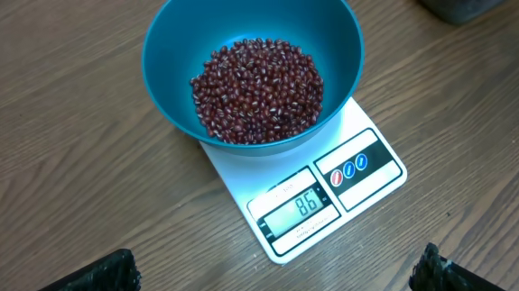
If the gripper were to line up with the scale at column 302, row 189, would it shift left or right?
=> right
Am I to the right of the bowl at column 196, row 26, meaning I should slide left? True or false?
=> true
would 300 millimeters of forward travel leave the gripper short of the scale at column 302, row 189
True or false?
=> false
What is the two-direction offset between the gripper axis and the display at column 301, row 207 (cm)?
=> 1.8 centimeters right / 8.0 centimeters down
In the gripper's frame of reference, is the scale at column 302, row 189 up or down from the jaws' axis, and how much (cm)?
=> 6.7 centimeters down
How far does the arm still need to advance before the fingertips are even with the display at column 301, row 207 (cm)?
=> 14.8 centimeters
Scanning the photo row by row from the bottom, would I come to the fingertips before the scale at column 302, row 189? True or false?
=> true
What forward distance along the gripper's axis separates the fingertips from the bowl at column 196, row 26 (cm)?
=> 21.9 centimeters
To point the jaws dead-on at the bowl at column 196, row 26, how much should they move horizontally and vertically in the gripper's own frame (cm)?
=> 7.6 centimeters left / 6.7 centimeters up
